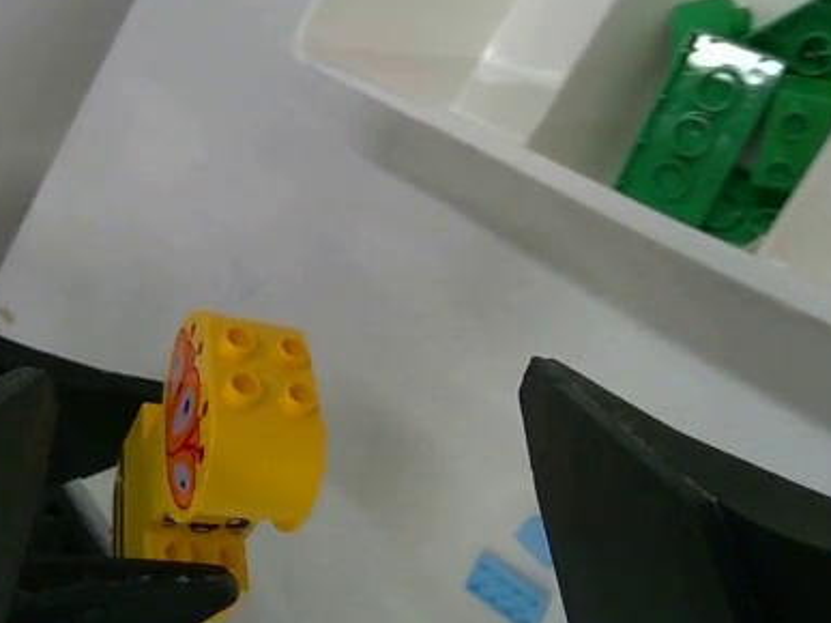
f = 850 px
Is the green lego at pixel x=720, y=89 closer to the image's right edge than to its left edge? yes
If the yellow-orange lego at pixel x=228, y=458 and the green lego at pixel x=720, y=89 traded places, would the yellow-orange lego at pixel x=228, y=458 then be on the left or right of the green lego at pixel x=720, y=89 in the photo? right
